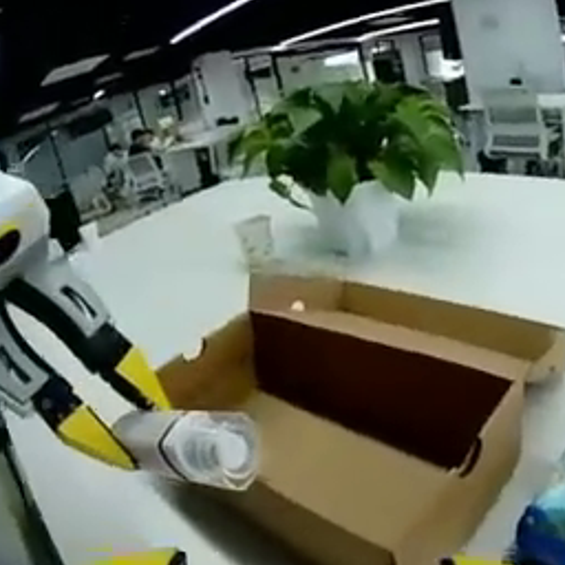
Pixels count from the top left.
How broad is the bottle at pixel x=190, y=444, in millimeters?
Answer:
roughly 31 mm
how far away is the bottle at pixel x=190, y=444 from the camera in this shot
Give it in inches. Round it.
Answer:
roughly 8 in
